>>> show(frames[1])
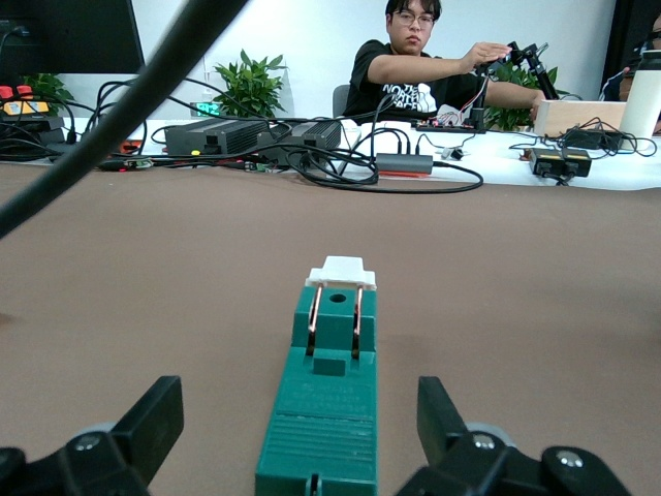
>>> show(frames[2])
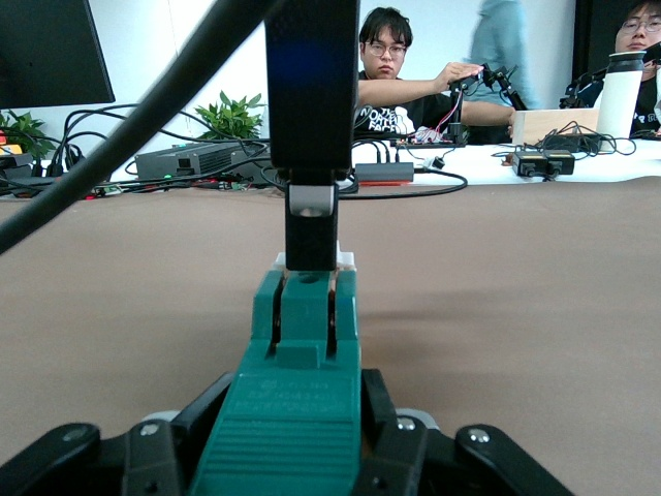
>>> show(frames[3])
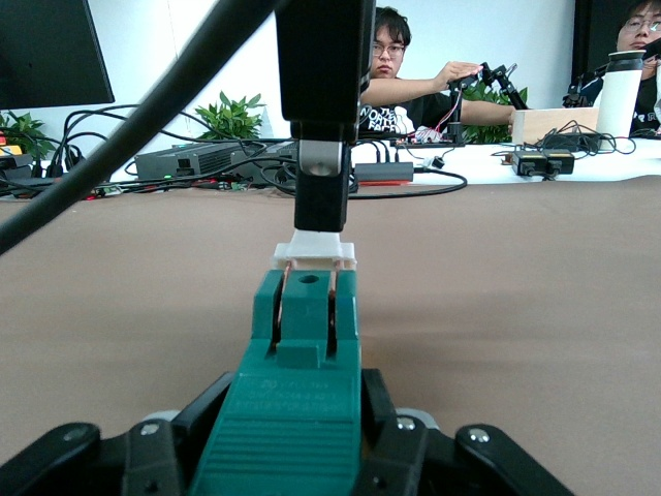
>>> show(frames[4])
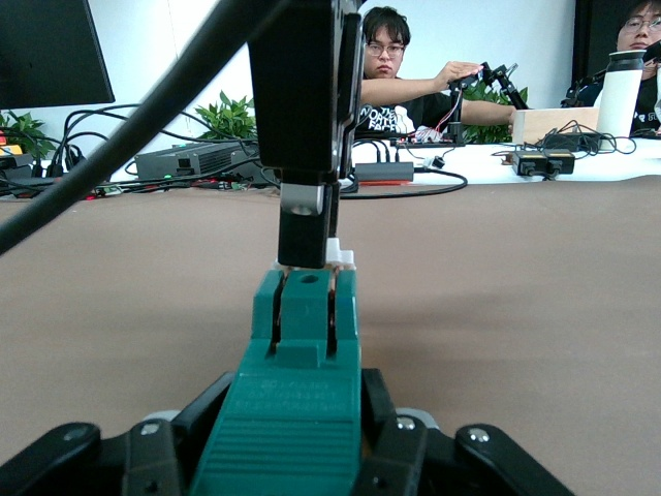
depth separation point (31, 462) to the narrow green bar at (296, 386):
34 mm.
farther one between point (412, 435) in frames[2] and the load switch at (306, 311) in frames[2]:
The load switch at (306, 311) in frames[2].
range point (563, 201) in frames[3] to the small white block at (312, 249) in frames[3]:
408 mm.
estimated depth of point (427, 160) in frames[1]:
658 mm.
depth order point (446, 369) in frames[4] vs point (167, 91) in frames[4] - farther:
Point (446, 369) in frames[4].
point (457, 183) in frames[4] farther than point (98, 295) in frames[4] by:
317 mm.
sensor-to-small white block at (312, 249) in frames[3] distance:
195 mm.
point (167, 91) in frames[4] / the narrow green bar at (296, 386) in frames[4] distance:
94 mm.
